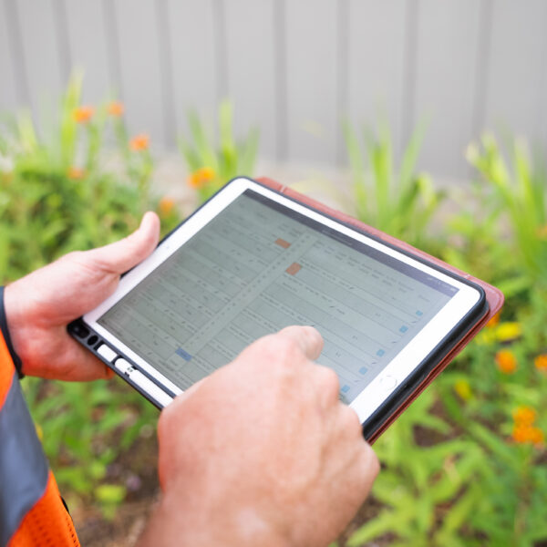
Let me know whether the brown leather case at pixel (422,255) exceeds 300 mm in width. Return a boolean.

false

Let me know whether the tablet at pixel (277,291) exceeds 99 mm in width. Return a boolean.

true

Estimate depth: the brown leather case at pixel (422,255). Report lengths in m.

around 0.733 m

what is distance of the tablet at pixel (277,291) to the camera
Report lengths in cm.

around 74.5 cm

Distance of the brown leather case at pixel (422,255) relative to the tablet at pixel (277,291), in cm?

around 10.8 cm

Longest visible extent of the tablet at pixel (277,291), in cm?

around 29.8 cm

